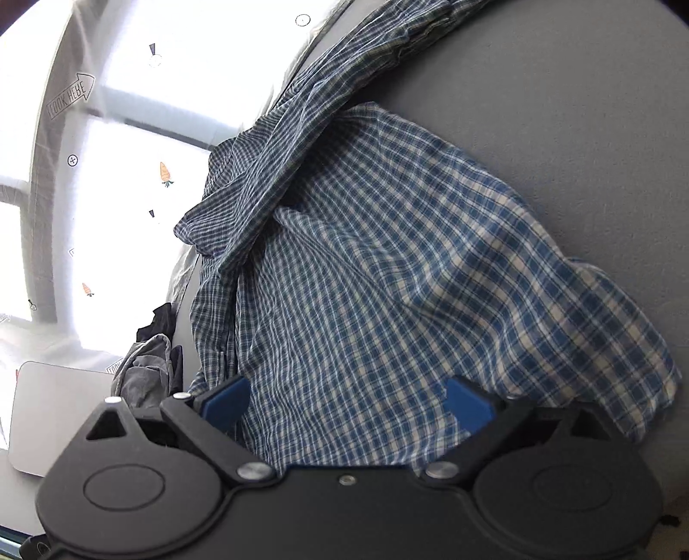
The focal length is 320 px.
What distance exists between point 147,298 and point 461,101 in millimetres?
1038

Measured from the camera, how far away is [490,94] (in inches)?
6.59

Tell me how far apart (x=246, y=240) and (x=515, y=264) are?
30.1 centimetres

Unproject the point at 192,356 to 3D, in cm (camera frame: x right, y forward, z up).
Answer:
(-34.7, 63.4, -12.5)

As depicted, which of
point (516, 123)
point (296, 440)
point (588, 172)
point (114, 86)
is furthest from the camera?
point (114, 86)

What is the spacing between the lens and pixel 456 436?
13.6cm

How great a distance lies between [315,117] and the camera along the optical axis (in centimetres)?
26.5

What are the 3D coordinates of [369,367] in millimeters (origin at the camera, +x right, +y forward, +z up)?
(12, 207, -45)

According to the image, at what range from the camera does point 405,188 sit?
215 millimetres

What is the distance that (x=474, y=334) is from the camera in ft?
0.500

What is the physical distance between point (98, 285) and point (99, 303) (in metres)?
0.081

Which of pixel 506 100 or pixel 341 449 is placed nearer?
pixel 506 100

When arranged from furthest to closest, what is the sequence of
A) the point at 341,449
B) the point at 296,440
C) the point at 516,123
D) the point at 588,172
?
the point at 296,440 → the point at 341,449 → the point at 516,123 → the point at 588,172

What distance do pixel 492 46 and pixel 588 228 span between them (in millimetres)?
167

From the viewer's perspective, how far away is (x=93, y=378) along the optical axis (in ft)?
2.621

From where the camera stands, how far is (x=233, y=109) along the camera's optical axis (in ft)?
1.825

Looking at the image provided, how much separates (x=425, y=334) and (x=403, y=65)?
0.839 ft

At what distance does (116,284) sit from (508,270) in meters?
1.034

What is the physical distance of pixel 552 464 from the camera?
51 millimetres

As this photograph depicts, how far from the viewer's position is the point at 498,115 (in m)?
0.162

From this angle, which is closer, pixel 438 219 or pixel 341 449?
pixel 438 219

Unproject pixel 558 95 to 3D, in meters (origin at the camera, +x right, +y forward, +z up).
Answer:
(0.120, 0.128, 0.117)

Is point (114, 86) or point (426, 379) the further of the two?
point (114, 86)
